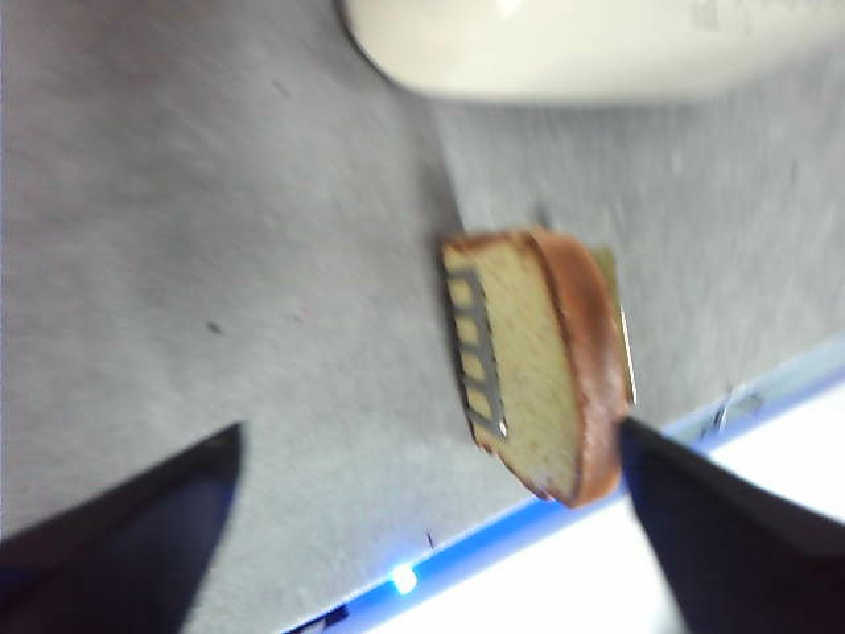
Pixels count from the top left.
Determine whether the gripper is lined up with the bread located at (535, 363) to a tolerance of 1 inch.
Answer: nope
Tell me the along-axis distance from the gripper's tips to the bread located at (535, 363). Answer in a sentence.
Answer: To be level with the bread located at (535, 363), the gripper must still advance 4.1 inches.
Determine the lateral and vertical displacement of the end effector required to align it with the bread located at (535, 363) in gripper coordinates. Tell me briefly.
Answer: Go 1.6 inches right and 1.2 inches down.
